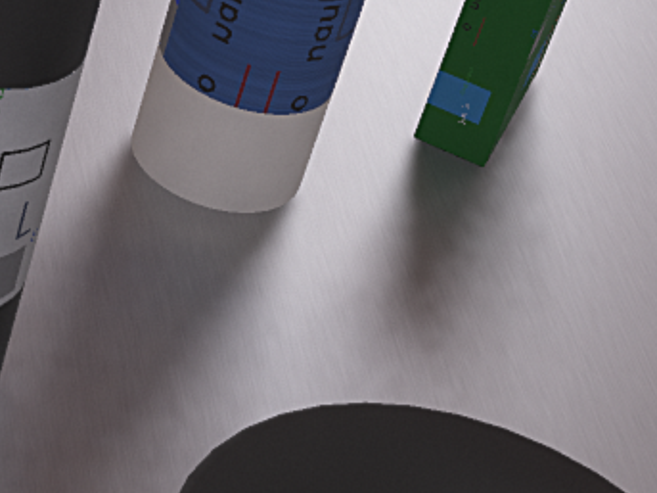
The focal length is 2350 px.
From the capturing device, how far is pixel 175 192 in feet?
2.541

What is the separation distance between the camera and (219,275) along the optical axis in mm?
746

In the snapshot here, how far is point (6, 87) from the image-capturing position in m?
0.585

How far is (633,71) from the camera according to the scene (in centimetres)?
93.0

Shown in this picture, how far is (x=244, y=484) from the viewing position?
646mm

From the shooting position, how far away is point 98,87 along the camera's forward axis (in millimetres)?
813

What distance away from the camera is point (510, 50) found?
816mm
